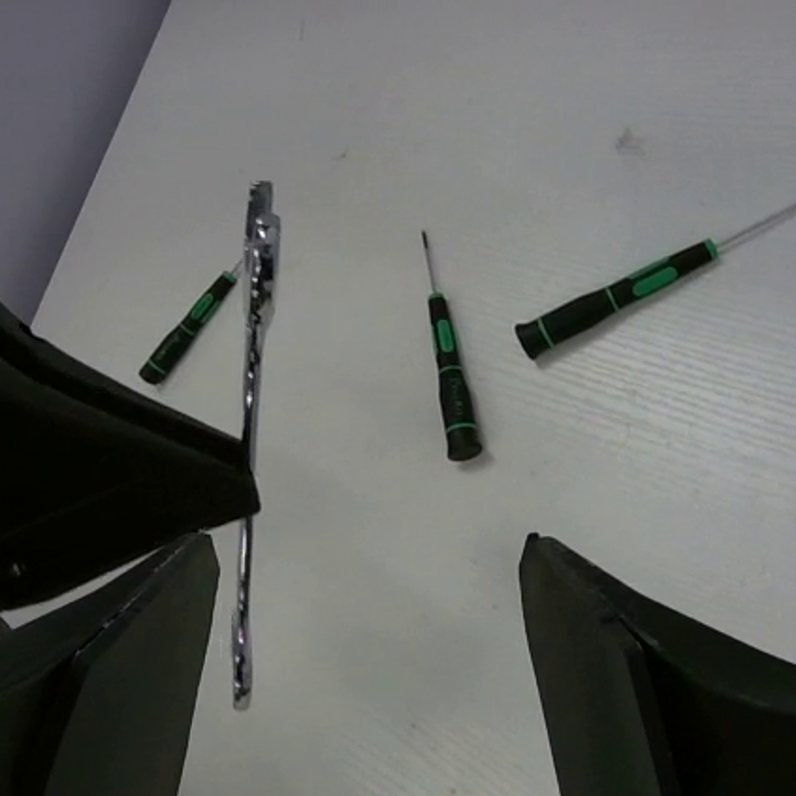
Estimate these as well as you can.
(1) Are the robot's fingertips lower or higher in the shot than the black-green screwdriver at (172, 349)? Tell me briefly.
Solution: The robot's fingertips are lower in the shot.
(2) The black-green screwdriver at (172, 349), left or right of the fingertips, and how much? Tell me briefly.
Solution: 13.7 cm left, more or less.
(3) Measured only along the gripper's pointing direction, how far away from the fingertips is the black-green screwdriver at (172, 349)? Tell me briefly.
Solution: Around 31.1 cm to go.
